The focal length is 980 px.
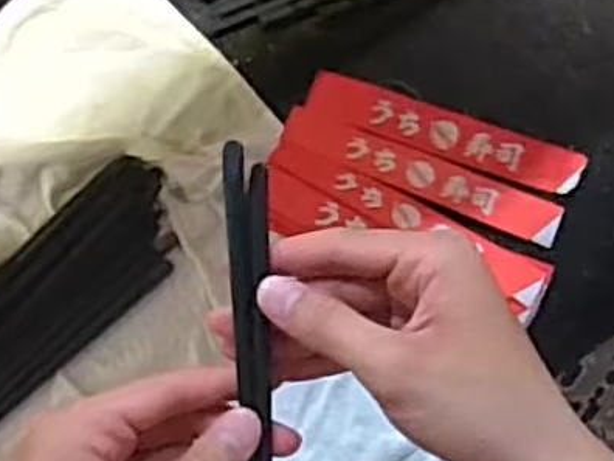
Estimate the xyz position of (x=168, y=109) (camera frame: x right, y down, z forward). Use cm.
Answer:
(-7.9, -6.9, 58.1)

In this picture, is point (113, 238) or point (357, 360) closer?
point (357, 360)

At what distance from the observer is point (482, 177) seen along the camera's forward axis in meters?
0.572

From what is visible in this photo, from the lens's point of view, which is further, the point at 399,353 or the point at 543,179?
the point at 543,179

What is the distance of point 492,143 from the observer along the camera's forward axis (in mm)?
575

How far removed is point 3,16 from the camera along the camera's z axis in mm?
588

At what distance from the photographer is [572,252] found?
567 millimetres

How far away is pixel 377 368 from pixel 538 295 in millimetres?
225

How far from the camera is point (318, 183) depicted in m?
0.562

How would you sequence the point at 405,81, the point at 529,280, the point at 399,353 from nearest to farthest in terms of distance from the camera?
the point at 399,353, the point at 529,280, the point at 405,81

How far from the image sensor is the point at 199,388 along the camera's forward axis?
38.4 cm

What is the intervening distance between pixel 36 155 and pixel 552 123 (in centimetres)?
30.1

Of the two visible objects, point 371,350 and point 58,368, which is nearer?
point 371,350

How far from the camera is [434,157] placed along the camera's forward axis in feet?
1.881

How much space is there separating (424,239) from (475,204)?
0.673ft

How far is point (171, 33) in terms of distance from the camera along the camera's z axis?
22.98 inches

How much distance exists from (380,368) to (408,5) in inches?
13.00

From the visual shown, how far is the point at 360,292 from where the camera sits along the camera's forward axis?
15.36 inches

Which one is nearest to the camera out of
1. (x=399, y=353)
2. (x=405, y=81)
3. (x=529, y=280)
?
(x=399, y=353)

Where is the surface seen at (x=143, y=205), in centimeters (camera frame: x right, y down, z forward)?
(-9.1, -1.4, 56.7)

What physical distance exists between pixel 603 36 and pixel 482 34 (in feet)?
0.246

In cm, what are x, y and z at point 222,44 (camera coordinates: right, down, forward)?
(-4.9, -10.8, 59.0)

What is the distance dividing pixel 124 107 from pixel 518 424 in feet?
1.068
